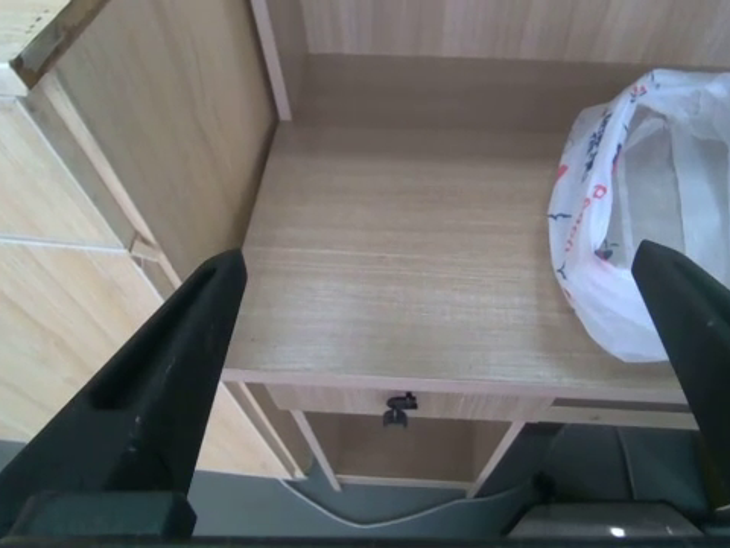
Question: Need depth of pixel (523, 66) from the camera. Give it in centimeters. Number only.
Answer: 66.4

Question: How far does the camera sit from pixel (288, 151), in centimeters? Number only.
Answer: 58.1

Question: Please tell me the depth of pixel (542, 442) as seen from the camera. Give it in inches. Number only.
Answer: 41.5

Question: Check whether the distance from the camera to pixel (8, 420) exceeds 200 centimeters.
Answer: no

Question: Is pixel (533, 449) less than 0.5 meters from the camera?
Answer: no

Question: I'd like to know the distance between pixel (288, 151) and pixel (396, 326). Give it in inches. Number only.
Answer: 10.1

